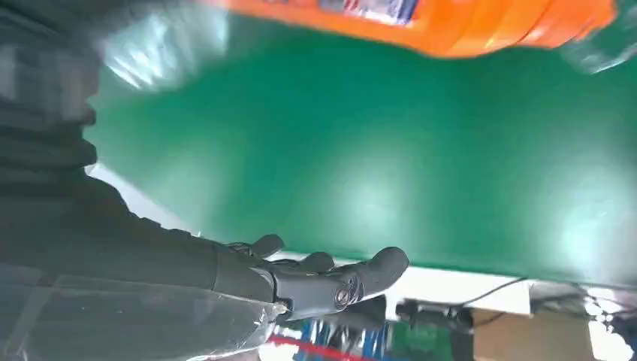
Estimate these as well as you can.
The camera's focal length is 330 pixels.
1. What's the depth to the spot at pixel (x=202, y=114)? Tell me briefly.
37.4 cm or so.
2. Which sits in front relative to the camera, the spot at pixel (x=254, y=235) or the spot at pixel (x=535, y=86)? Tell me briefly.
The spot at pixel (x=535, y=86).
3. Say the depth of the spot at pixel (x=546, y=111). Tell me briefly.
Depth: 26.3 cm.
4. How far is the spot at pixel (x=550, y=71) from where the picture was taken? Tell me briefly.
About 23.2 cm.
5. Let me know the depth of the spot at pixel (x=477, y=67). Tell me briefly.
That's 24.3 cm.
